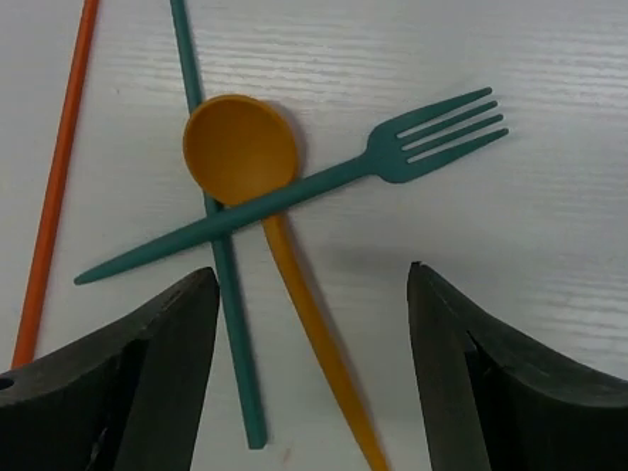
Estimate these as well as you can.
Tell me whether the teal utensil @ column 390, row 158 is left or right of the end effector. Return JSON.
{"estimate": "right"}

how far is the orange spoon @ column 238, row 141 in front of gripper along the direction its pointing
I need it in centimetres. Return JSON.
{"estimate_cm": 6.9}

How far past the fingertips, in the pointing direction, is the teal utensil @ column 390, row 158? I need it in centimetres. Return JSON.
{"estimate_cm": 6.1}

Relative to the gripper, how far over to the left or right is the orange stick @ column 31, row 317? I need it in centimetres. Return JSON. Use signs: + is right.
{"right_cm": -12.4}

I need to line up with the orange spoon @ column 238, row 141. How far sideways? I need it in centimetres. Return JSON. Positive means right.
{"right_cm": -2.8}

